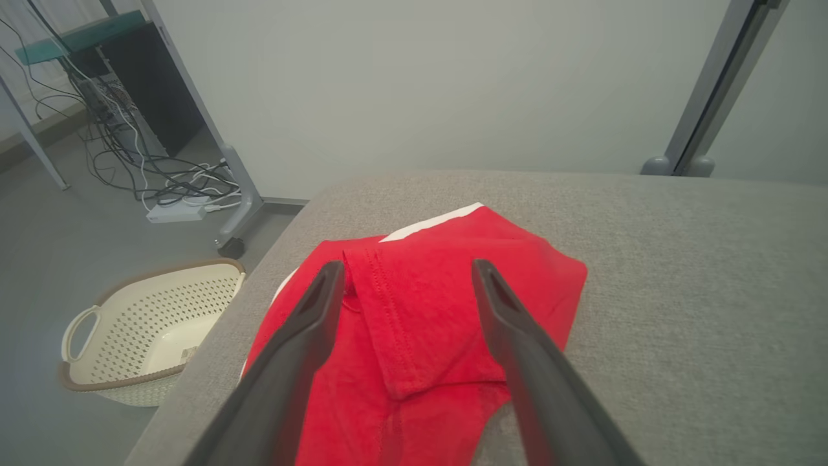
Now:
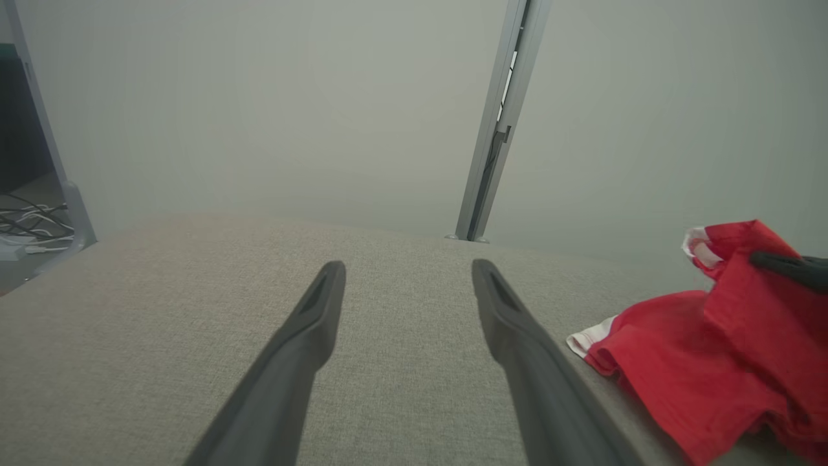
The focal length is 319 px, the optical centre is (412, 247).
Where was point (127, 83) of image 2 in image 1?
[256, 23]
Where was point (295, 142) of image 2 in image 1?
[450, 58]
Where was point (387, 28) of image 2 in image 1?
out of view
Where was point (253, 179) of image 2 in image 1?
[402, 115]
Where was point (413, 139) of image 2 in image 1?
[620, 23]
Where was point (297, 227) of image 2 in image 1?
[507, 185]
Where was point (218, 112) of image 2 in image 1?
[356, 37]
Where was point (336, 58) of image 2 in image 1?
out of view
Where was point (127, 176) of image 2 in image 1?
[276, 130]
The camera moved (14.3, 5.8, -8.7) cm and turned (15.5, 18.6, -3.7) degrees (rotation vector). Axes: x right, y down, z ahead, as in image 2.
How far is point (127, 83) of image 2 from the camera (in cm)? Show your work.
Same point in image 1: (256, 23)
Lens distortion: too large to triangulate
Depth by eye ≈ 62.5 cm
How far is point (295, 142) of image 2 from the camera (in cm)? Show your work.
Same point in image 1: (450, 58)
Lens distortion: small
With the camera's turn undone = (450, 58) rotated by (-15.5, -18.6, 3.7) degrees = (355, 159)
Parallax in x = 355 - 295 = 60 px
Pixels from centre = 355 - 412 = -57 px
Depth = (focal length * move right - pixels from centre * move ahead) / parallax = (319 * 14.3 - (-57) * (-8.7)) / 60 = (4561.7 - 495.9) / 60 = 4065.8 / 60 = 67.8 cm
